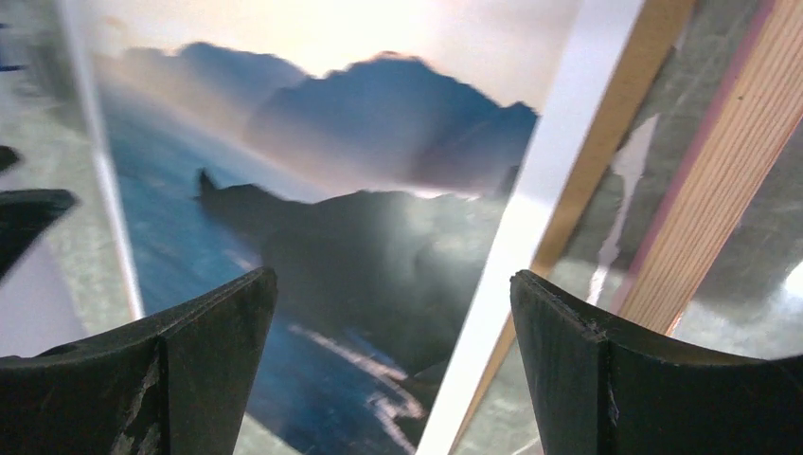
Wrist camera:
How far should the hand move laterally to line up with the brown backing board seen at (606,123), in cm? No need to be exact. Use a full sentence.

Measured left/right from the fingertips, the brown backing board seen at (606,123) sits 7 centimeters to the right.

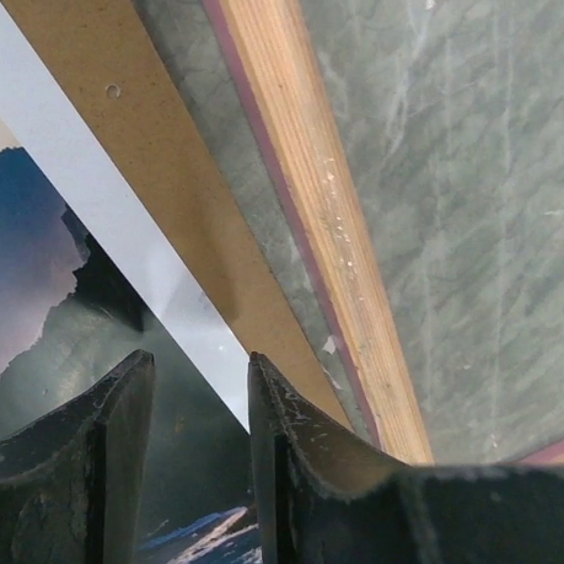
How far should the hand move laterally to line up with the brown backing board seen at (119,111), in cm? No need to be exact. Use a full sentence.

Measured left/right from the fingertips, the brown backing board seen at (119,111) sits 2 centimeters to the left.

